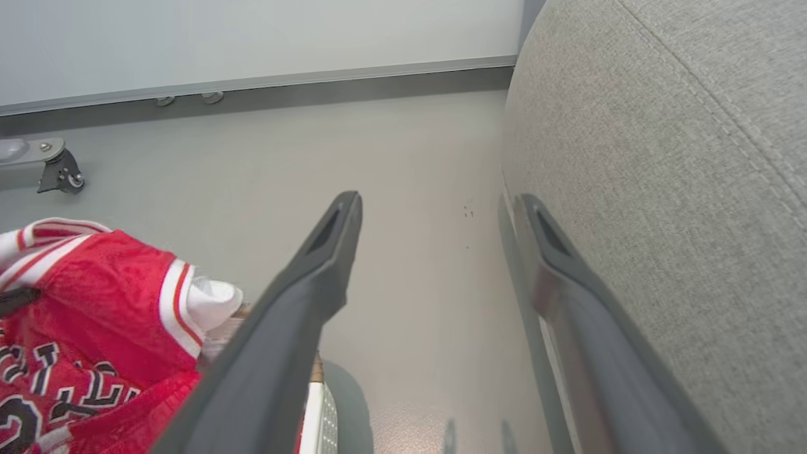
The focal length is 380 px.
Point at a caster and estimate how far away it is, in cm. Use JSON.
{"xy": [61, 174], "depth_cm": 57.4}
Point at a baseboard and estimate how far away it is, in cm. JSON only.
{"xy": [497, 61], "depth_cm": 64.2}
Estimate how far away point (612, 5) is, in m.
0.234
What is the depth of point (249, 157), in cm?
63.6
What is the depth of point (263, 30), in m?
0.573
